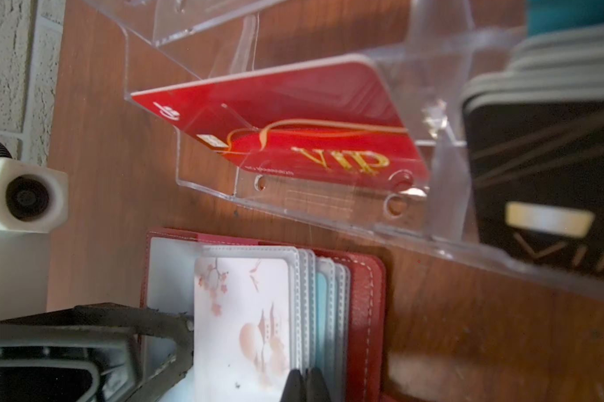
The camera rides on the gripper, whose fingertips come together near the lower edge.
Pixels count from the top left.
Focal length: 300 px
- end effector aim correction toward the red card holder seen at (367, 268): right by 0.02 m, up by 0.03 m
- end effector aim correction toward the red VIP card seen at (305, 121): right by 0.00 m, up by 0.07 m
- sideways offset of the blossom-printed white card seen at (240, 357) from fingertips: left by 0.02 m
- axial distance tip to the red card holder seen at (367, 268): 0.02 m
